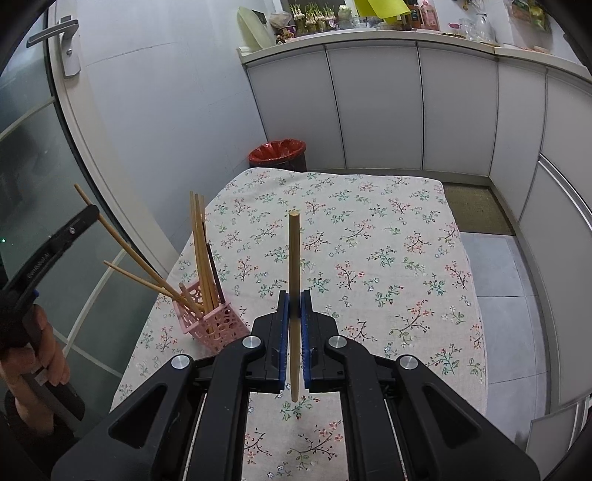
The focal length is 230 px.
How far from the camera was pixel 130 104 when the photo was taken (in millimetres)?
412

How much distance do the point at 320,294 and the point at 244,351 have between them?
0.307 metres

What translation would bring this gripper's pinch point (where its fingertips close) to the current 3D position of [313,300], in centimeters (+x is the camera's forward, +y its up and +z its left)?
(23.2, -5.9, -2.8)

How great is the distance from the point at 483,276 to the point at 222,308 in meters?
0.813

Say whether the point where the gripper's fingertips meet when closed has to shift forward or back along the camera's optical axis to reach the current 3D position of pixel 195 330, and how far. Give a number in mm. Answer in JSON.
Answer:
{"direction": "forward", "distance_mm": 128}

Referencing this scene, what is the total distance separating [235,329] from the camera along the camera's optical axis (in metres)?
0.304

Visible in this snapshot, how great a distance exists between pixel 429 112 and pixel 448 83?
182 millimetres

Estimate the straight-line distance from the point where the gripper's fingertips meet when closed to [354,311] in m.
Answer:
0.229

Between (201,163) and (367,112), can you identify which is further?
(367,112)

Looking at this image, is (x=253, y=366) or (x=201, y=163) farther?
(x=201, y=163)

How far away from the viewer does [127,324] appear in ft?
1.241

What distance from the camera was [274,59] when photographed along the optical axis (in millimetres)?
792

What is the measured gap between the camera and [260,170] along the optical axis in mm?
667

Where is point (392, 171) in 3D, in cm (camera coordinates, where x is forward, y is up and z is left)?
(103.0, 35.2, -48.3)

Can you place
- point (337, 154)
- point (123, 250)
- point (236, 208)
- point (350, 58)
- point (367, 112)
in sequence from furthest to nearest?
1. point (337, 154)
2. point (367, 112)
3. point (350, 58)
4. point (236, 208)
5. point (123, 250)

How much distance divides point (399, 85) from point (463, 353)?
3.232 ft

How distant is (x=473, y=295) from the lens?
278 millimetres

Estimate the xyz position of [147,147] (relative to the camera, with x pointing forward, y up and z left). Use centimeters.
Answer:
(50.6, 26.7, 42.0)

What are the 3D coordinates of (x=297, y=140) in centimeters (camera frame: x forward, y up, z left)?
(100.1, 47.7, -0.7)

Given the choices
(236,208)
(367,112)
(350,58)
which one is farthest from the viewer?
(367,112)

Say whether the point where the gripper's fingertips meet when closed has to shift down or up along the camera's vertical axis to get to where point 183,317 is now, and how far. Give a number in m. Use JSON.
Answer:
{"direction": "down", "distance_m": 0.067}

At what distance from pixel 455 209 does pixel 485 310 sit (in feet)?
1.694

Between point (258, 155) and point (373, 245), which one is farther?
point (258, 155)

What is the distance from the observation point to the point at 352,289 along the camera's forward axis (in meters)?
0.357

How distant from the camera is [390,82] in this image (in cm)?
73.4

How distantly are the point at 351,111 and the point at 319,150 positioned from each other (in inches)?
10.55

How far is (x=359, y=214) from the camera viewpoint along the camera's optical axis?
0.482m
